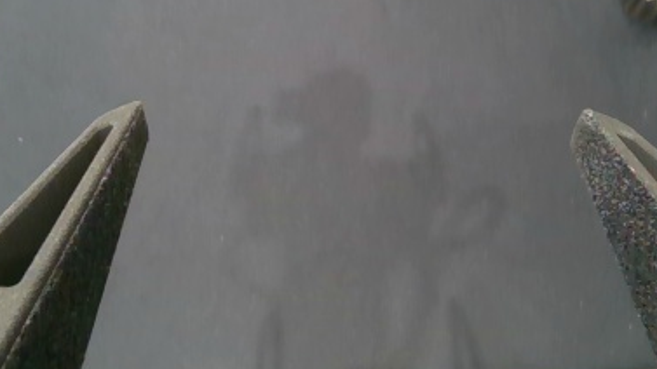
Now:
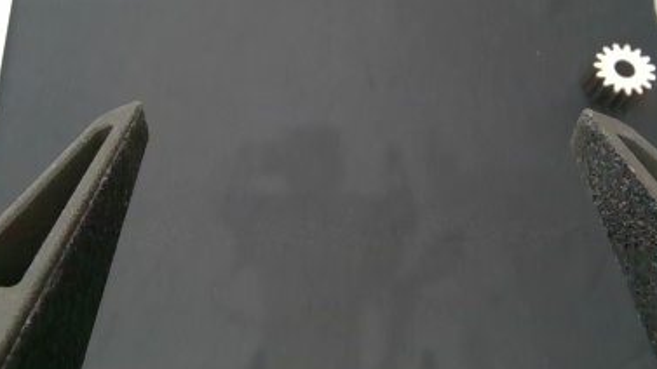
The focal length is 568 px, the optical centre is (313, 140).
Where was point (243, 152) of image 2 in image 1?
[246, 91]
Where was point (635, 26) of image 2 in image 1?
out of view
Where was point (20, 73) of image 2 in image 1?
[5, 18]
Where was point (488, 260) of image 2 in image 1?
[517, 197]
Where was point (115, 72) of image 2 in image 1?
[106, 11]
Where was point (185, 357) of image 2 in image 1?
[194, 310]
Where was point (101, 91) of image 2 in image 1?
[92, 32]
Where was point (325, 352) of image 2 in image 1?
[341, 300]
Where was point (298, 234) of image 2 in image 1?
[309, 176]
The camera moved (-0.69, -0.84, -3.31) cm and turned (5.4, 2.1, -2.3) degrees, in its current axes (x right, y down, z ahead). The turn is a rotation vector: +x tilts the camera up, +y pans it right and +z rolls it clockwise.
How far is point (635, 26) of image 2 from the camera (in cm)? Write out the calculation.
Match in image 1: out of view, so can't triangulate
Depth by eye ≈ 44.8 cm
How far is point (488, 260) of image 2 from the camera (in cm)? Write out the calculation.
Match in image 1: (517, 197)
Lens distortion: small
With the camera's turn undone = (517, 197) rotated by (-5.4, -2.1, 2.3) degrees = (493, 258)
Shift in x = 493 − 488 = 5 px, too small to triangulate
Depth by eye ≈ 37.8 cm
